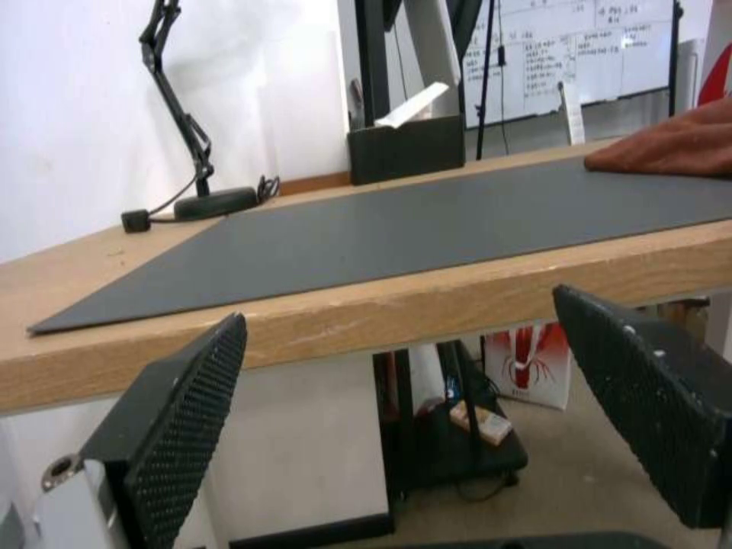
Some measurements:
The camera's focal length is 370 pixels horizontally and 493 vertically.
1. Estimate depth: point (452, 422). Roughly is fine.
Approximately 47 inches.
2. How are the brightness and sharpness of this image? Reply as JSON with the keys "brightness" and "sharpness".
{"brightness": "bright, with the upper left wall washed out", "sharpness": "slightly soft, with blurry background writing"}
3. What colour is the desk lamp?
The desk lamp is black.
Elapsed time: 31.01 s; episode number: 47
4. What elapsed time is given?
31.01 s
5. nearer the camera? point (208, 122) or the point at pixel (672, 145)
Pretty sure it's the point at pixel (672, 145).
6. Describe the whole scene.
Two dark, textured gripper fingers frame a wooden table with a flat mat on it, and a desk lamp stands towards the back left. A piece of cloth-like material lies at the right of the table, and a whiteboard covered in writing is in the background. Under and behind the table are a low black stand and a bag or box with a red lobster-like picture.
